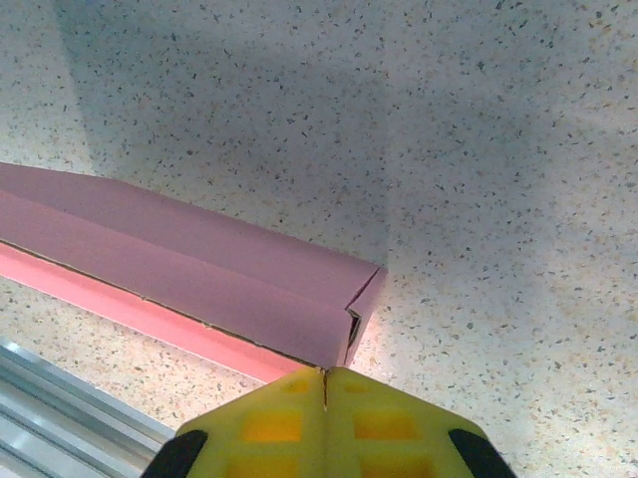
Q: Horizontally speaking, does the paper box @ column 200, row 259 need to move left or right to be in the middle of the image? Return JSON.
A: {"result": "right"}
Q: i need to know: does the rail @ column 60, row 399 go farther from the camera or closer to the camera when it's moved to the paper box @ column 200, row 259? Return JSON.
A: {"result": "closer"}
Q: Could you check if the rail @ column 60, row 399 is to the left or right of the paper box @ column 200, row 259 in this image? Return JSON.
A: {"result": "left"}
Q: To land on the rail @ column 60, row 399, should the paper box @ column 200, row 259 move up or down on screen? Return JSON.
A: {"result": "down"}
